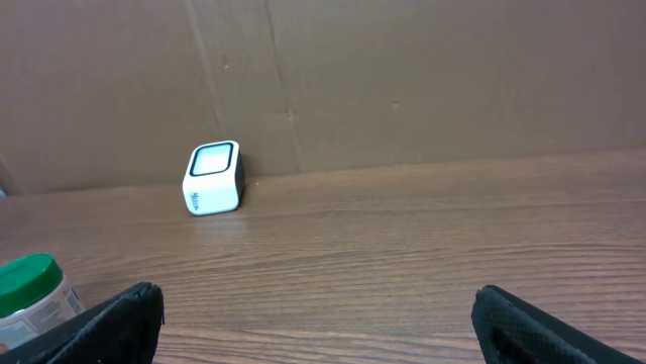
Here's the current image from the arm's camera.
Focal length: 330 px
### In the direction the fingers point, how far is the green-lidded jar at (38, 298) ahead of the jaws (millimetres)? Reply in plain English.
Ignoring sideways offset, the green-lidded jar at (38, 298) is ahead of the fingertips along the approach axis by 166 millimetres.

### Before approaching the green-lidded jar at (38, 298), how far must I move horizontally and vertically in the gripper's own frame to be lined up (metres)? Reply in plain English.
The alignment correction needed for the green-lidded jar at (38, 298) in the end effector's frame is 0.275 metres left and 0.165 metres down.

